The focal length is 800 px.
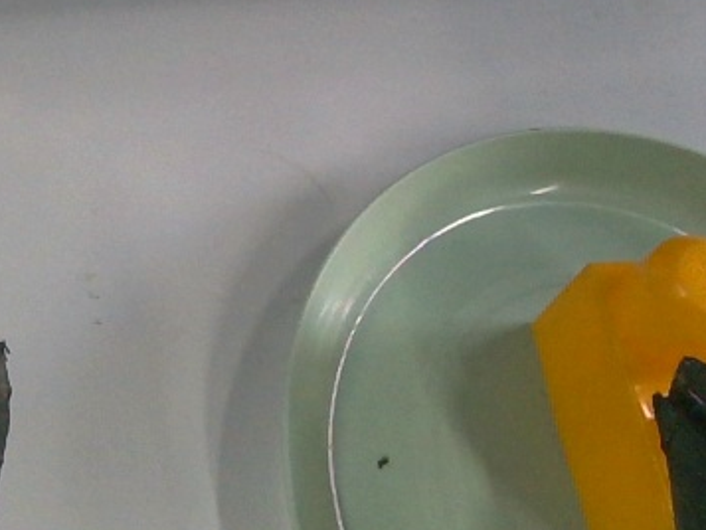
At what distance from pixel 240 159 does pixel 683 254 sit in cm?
12.5

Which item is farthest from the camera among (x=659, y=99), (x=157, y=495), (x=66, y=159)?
(x=659, y=99)

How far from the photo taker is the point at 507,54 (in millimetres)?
285

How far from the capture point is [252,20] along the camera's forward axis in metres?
0.272

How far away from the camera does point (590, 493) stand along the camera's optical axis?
199 millimetres

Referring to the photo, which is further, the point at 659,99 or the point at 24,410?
the point at 659,99

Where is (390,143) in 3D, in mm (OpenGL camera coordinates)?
(11, 39, -253)

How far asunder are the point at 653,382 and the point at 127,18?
19.5 cm

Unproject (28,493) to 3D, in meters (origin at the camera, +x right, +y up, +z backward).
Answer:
(-0.077, -0.054, -0.185)

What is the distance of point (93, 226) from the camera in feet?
0.726

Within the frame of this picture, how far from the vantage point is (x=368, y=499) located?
0.195 meters

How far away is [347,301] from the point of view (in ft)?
0.700

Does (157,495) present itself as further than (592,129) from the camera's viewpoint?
No

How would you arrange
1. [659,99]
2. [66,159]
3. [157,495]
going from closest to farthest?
[157,495] < [66,159] < [659,99]

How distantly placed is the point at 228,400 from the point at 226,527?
3.1cm

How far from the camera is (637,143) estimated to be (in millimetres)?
251

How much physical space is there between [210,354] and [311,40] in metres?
0.121

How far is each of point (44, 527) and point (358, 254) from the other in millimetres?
102

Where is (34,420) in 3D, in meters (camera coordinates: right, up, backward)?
(-0.079, -0.039, -0.193)

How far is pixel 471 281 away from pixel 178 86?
0.110 m

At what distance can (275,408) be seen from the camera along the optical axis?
8.04 inches

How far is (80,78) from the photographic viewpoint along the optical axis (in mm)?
246

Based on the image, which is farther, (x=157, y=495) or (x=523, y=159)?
(x=523, y=159)
